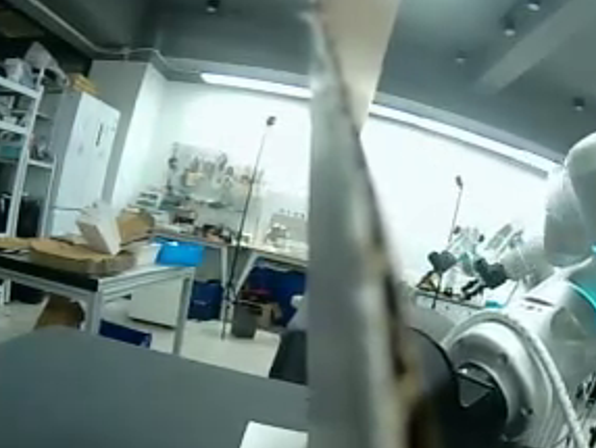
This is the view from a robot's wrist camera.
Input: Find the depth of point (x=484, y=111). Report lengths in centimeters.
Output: About 449 cm.
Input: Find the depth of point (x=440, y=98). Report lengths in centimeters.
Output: About 450 cm.
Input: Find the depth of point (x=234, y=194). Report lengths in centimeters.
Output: About 482 cm.
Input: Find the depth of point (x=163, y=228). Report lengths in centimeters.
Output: About 433 cm.
